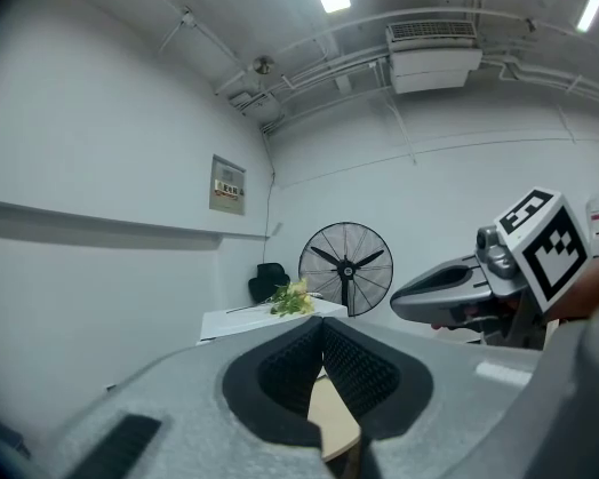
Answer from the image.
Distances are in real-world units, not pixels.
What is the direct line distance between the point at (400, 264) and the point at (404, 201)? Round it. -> 0.7 m or so.
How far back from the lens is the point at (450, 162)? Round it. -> Somewhere near 1.3 m.
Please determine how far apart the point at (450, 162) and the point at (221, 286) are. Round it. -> approx 2.7 m
